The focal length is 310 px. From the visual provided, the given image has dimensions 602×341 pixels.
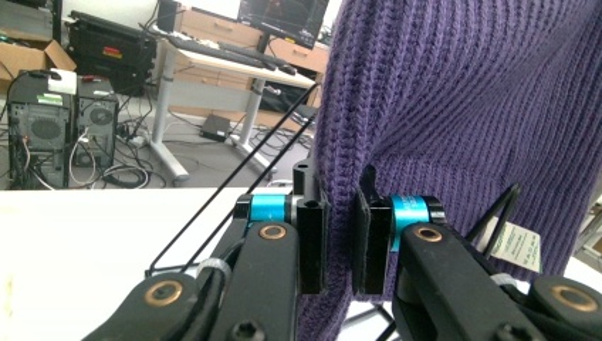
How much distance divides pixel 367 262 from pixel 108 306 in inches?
8.38

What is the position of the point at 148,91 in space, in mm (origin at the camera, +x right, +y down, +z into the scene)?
(-1246, -641, 2501)

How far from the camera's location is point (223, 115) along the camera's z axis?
8.439 ft

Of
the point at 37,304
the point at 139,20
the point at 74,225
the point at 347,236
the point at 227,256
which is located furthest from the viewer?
the point at 139,20

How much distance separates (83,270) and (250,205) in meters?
0.221

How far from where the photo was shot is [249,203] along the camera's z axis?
0.280 ft

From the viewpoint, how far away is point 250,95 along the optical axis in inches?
78.67

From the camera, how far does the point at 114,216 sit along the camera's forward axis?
0.971ft

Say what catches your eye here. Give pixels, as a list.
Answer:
- white tag (517, 247)
- rack (234, 176)
- hat (460, 107)

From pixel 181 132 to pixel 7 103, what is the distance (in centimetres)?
114.3

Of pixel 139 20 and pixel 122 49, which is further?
pixel 139 20

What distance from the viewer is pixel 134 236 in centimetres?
27.9

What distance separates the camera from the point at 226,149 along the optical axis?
214.6cm

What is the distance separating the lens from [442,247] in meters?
0.064

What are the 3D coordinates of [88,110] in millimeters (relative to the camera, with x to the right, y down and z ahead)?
(-915, -259, 1316)

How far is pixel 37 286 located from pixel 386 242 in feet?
0.815

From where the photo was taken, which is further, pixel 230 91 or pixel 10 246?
pixel 230 91

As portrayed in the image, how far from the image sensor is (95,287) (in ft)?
0.729
